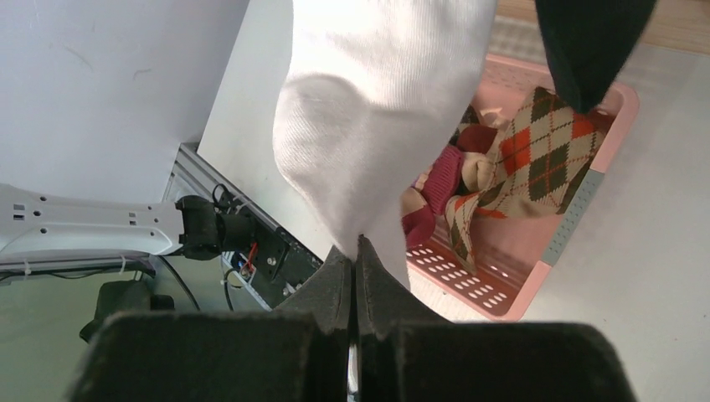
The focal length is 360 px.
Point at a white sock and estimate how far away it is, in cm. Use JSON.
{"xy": [388, 58], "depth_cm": 13.2}
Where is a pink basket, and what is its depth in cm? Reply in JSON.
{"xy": [521, 244], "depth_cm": 37.1}
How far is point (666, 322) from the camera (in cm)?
30.2
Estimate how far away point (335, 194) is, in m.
0.126
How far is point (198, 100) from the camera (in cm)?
77.7
